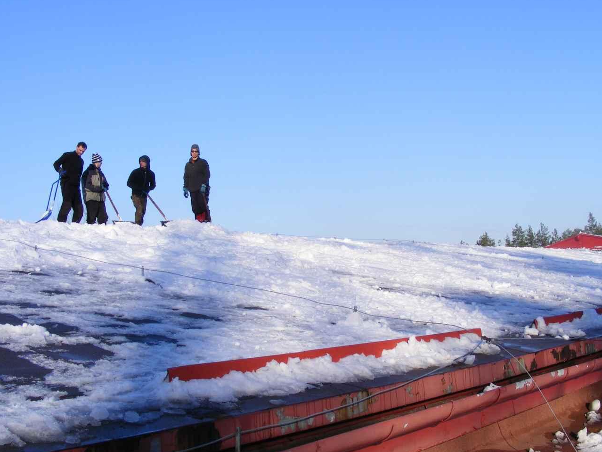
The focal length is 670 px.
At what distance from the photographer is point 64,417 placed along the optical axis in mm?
3062

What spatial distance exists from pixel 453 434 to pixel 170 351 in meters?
2.00

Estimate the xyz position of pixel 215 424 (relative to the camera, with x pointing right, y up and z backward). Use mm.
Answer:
(-381, -884, -2991)

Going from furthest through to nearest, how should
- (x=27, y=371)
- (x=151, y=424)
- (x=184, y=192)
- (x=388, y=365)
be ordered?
1. (x=184, y=192)
2. (x=388, y=365)
3. (x=27, y=371)
4. (x=151, y=424)

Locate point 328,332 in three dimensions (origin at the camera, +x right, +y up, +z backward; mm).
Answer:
(242, -940, -5886)

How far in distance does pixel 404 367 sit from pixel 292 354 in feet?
2.78

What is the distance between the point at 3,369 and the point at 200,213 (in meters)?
9.74

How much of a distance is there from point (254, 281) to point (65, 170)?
15.5 ft

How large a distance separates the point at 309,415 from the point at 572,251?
66.2 feet

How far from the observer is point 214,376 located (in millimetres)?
3830

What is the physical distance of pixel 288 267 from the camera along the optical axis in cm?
978

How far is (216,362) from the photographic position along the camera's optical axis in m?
3.90

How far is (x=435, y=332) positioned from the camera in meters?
5.99

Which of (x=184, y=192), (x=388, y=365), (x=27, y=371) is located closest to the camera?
(x=27, y=371)

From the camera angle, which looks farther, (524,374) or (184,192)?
(184,192)

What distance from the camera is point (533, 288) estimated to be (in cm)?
1066

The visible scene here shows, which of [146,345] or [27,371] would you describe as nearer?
[27,371]

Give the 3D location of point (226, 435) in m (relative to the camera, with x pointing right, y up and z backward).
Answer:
(-0.33, -0.94, -3.01)

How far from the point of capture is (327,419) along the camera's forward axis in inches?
136

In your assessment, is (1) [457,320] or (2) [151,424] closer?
(2) [151,424]

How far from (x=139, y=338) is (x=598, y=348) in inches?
165

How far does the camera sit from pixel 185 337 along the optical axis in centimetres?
522

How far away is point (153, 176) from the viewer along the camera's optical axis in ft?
42.6
